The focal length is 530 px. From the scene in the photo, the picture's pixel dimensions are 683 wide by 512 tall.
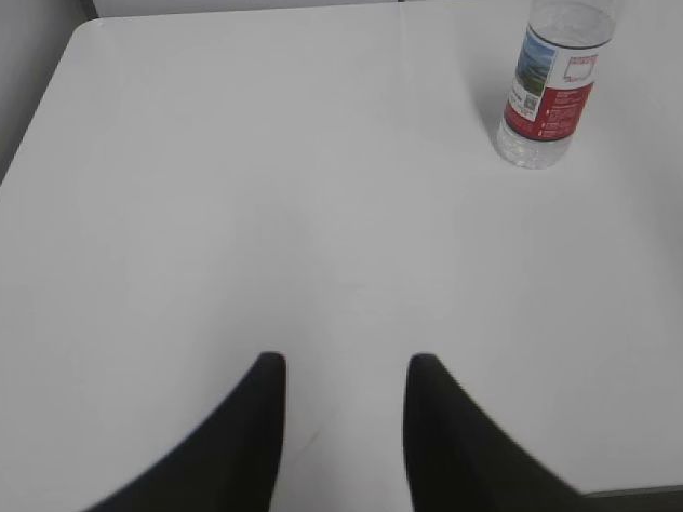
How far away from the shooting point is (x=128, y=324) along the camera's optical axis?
384 millimetres

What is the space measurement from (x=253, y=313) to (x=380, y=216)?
0.435 feet

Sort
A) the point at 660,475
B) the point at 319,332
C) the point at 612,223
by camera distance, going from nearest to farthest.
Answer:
1. the point at 660,475
2. the point at 319,332
3. the point at 612,223

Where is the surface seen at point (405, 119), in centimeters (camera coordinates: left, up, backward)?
(-6.3, 13.4, -51.6)

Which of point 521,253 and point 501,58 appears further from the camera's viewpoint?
point 501,58

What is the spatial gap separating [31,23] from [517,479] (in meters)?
0.727

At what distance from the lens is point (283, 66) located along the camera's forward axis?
0.581m

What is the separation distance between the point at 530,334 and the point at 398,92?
29.2cm

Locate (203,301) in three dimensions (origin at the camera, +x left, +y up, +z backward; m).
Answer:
(0.102, -0.034, -0.394)

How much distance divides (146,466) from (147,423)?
0.026 meters

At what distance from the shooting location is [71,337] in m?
0.380

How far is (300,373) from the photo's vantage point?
0.356 metres

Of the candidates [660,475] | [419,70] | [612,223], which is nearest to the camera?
[660,475]

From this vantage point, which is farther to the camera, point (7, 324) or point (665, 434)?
point (7, 324)

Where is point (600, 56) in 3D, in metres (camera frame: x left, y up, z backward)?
(-0.188, 0.145, -0.386)

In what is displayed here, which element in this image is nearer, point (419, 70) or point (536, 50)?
point (536, 50)

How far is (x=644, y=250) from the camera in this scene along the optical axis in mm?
406

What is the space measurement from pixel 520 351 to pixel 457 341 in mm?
41

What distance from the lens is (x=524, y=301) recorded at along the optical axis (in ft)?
1.256

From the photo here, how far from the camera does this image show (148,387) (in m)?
0.354

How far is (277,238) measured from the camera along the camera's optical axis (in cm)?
42.9

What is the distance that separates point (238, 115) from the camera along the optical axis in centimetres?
53.0

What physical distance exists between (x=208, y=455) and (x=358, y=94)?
0.505m
